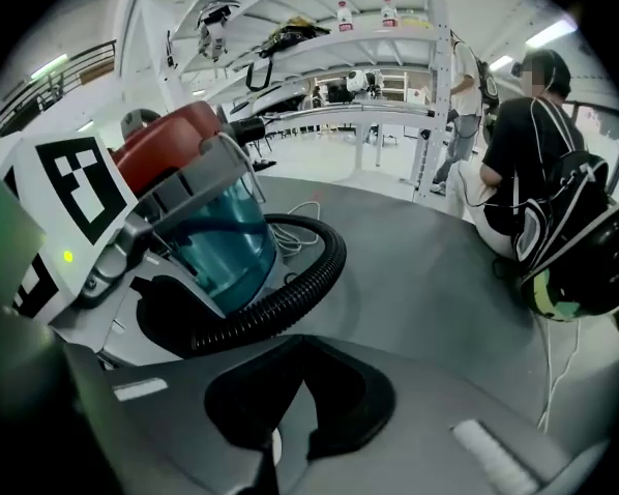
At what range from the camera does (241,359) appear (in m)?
0.06

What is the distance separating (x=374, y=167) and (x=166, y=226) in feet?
6.98

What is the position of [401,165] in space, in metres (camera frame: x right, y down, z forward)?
(1.233, -1.119, 1.836)

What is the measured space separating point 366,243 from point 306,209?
31.7 centimetres

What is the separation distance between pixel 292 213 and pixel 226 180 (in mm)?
498

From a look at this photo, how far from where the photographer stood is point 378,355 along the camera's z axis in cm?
6.6

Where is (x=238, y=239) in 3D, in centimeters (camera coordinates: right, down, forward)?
(-11.7, -1.4, 24.6)

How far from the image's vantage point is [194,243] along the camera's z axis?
0.606 ft

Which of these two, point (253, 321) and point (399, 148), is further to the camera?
point (399, 148)

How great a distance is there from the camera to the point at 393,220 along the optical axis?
57.0 cm

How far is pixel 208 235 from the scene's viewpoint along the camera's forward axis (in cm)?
20.0

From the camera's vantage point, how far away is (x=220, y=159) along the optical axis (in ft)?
0.60

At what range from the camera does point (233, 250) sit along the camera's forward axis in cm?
24.0

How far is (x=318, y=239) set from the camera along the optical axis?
1.778 ft

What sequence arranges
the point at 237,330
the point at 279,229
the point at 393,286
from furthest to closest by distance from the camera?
the point at 279,229
the point at 393,286
the point at 237,330

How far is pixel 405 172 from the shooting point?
64.32 inches

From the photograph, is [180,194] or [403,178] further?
[403,178]

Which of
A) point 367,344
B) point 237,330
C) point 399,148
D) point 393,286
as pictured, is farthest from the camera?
point 399,148

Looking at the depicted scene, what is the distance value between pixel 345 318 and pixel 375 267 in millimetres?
176

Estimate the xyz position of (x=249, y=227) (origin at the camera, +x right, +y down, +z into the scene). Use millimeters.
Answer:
(-104, -36, 265)

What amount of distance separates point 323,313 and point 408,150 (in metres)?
3.40

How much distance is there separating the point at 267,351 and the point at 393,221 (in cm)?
62.7
